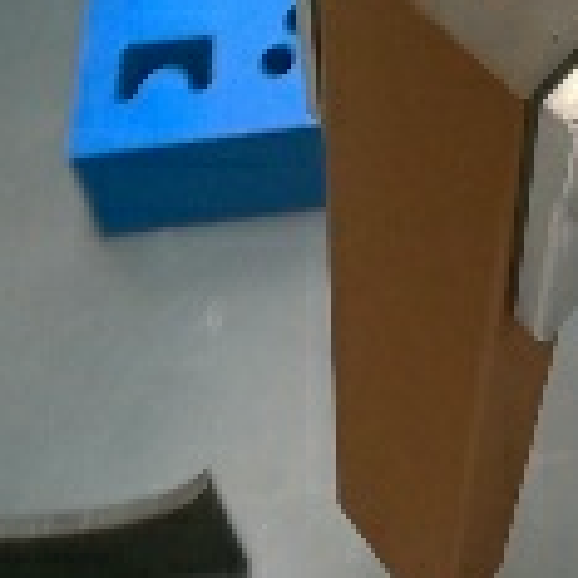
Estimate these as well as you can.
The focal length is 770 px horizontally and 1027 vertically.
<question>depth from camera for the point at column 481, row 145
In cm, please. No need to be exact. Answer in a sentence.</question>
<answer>The distance from the camera to the point at column 481, row 145 is 12 cm.</answer>
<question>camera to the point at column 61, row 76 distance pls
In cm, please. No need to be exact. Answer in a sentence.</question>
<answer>Looking through the camera, the point at column 61, row 76 is about 51 cm away.</answer>
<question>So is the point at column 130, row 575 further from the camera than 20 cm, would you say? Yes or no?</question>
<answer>Yes.</answer>
